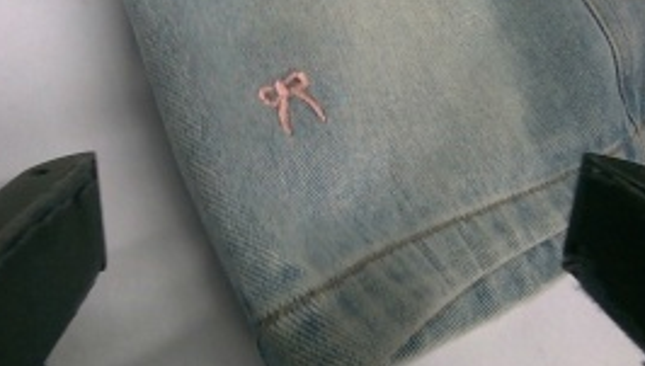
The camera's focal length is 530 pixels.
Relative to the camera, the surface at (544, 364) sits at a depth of 16.0 cm.
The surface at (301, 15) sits 14.7 cm from the camera.
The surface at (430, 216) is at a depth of 15.1 cm.
